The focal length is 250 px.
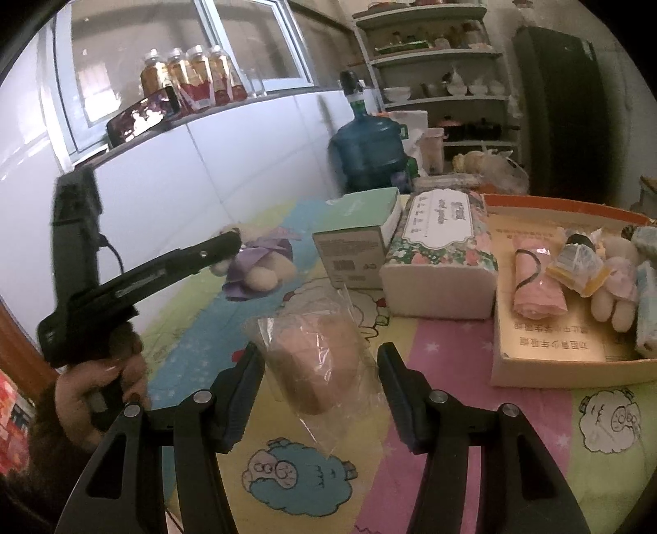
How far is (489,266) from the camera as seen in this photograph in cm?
13.8

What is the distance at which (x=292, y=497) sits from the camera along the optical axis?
11.3 cm

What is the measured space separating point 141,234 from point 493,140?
2.011 metres

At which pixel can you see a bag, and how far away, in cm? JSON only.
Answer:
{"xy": [316, 357], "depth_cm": 9.5}

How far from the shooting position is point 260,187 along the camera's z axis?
572mm

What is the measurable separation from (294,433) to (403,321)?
0.119m

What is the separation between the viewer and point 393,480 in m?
0.107

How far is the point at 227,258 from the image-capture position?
189 mm

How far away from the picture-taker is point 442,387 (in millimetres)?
141

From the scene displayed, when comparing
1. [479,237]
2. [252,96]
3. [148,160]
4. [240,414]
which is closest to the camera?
[240,414]

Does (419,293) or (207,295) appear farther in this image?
(207,295)

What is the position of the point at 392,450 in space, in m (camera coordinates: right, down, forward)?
(0.041, 0.101, 0.122)

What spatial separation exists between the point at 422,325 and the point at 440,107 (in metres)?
2.029

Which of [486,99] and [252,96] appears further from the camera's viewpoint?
[486,99]

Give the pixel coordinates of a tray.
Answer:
(550, 370)

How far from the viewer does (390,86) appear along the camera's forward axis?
152.4 cm

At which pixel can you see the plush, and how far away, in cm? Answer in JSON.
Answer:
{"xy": [263, 263], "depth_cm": 17.7}

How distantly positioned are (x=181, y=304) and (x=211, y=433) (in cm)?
33.8

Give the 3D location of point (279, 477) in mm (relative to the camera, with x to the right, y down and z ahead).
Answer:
(-28, 127, 127)

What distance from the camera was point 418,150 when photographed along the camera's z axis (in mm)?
1069
